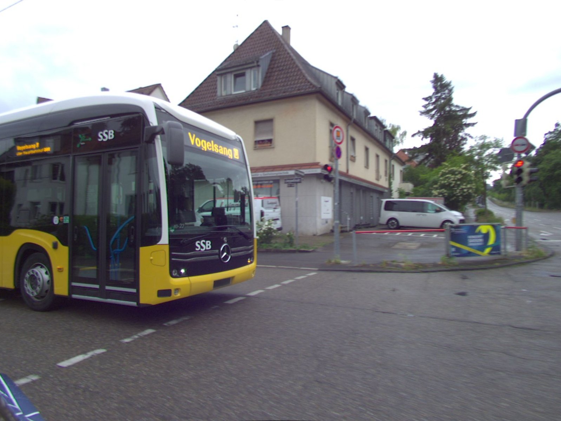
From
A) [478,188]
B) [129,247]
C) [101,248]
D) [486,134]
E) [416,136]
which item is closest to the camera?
[129,247]

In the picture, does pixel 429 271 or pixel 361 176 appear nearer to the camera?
pixel 429 271

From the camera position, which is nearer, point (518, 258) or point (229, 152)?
point (229, 152)

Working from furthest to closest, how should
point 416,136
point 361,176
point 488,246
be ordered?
point 416,136 → point 361,176 → point 488,246

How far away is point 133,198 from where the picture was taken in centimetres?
460

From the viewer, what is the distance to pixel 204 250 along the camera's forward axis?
5.44m

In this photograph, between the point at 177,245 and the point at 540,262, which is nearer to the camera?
the point at 177,245

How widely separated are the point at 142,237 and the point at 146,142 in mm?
1332

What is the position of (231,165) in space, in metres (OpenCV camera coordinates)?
(-0.95, -0.84, 6.75)

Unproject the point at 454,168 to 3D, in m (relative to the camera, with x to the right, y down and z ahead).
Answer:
(17.58, -4.07, 35.21)

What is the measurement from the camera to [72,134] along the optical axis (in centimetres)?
499

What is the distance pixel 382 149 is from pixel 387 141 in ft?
24.5

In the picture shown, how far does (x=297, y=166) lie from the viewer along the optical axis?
1793cm

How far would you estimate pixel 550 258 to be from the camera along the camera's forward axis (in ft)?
35.2

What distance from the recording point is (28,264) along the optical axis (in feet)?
18.8

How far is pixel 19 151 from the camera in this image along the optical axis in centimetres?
571

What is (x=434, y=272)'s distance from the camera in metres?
9.21

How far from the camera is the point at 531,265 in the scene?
32.3 ft

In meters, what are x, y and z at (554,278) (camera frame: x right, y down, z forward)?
(6.38, 1.54, 8.14)

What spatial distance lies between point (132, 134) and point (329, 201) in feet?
49.9

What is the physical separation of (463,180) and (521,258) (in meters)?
21.9

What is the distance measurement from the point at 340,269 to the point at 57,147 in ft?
24.2

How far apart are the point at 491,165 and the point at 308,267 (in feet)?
106
